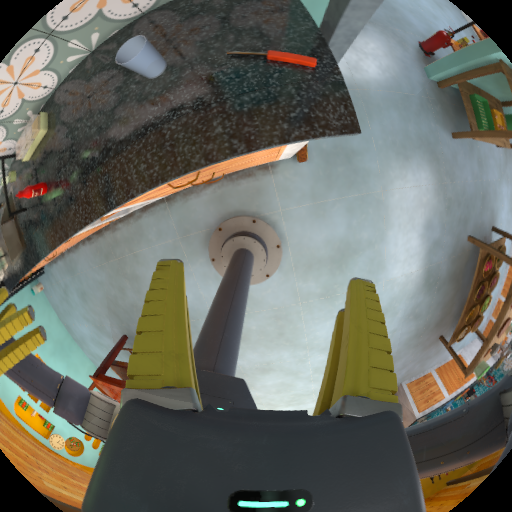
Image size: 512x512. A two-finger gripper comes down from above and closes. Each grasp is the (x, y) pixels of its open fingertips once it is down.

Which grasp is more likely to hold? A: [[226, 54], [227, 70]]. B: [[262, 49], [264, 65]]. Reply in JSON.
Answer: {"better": "B", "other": "off_balance"}

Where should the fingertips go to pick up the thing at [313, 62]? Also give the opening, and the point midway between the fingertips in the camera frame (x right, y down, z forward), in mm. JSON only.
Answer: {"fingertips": [[271, 66], [283, 48]], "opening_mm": 73, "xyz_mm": [52, -484, 290]}

